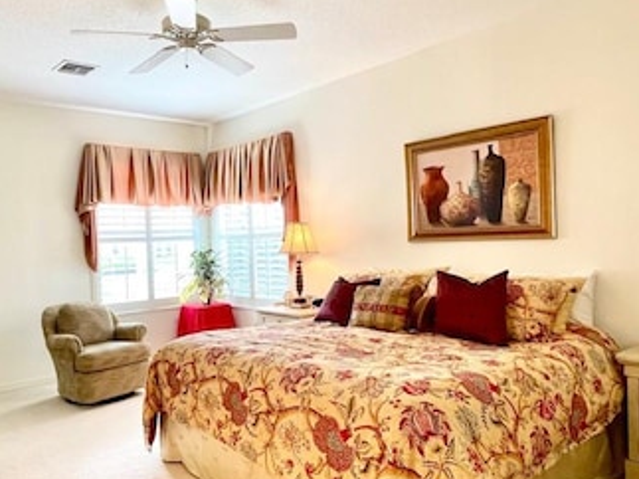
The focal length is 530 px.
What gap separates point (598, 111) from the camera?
3512 mm

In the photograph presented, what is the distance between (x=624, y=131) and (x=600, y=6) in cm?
77

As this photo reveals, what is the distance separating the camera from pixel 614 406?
3.05m

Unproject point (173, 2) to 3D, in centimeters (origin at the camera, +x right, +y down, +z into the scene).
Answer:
(-73, -114, 251)

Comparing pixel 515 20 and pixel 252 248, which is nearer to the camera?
pixel 515 20

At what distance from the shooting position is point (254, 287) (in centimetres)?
575

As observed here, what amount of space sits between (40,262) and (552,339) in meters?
4.38

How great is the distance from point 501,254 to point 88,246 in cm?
383

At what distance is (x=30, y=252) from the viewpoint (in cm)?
479

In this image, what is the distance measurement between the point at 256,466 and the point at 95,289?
339cm

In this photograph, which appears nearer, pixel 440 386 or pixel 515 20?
pixel 440 386

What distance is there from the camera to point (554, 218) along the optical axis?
3.68 meters

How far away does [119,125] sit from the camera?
5.48m

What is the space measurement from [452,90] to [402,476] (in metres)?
3.00

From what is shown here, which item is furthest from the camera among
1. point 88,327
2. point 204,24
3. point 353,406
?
point 88,327

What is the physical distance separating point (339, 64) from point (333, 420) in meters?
3.15

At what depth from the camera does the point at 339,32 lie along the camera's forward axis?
3.77 m

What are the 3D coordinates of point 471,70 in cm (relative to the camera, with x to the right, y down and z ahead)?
(105, -120, 401)

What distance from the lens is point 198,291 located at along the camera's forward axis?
5837 millimetres

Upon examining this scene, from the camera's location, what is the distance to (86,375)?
4.12 metres

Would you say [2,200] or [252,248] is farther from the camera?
[252,248]

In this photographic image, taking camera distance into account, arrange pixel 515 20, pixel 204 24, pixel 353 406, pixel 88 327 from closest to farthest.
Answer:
1. pixel 353 406
2. pixel 204 24
3. pixel 515 20
4. pixel 88 327

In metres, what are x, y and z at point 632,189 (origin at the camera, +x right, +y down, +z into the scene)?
(1.79, -0.29, 3.40)
